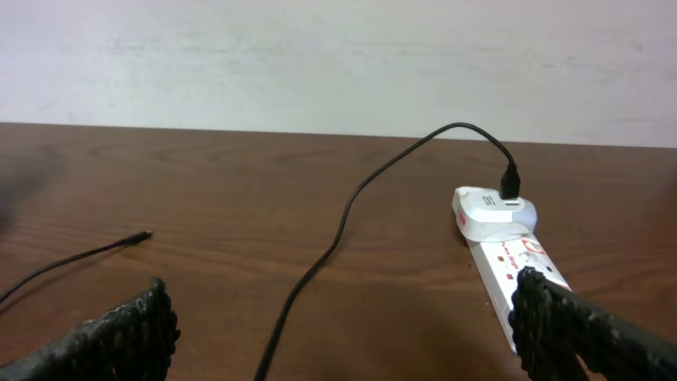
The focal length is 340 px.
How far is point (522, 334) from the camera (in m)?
0.09
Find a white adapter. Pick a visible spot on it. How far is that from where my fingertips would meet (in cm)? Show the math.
Where the fingertips would meet: at (334, 314), depth: about 9.5 cm
White adapter: at (494, 220), depth: about 32.3 cm
Ahead = object depth - fingertip depth = 32.3 - 9.5 = 22.8 cm
Right of the fingertips: about 15.0 cm
Down from the fingertips: about -0.5 cm
Total distance = sqrt(ahead^2 + right^2 + down^2) = sqrt(22.8^2 + 15.0^2 + (-0.5)^2) = 27.3 cm
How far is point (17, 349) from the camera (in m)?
0.26
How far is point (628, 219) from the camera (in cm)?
41.4
